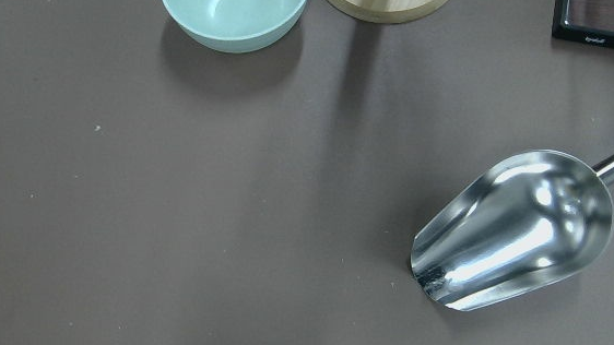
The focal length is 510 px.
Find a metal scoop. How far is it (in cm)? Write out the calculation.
Pixel: (533, 219)
Opposite edges: (498, 164), (539, 287)
Apparent size = √((539 - 498)² + (287 - 164)²) = 130 px
Actual size ≈ 9.7 cm
Distance from the camera = focal length × actual size / apparent size = 510 × 9.7 / 130 = 38.1 cm
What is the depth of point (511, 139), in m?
0.44
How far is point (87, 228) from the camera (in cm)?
44.0
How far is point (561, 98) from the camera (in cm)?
44.3
